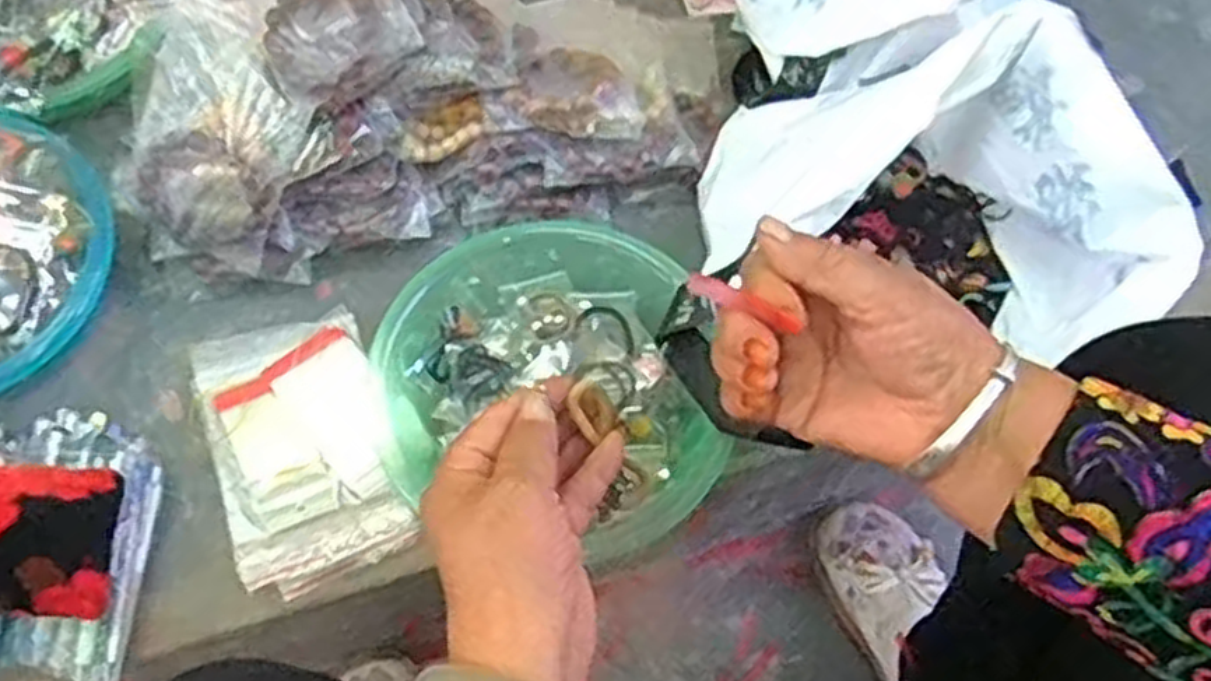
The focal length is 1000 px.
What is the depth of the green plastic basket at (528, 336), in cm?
67.8
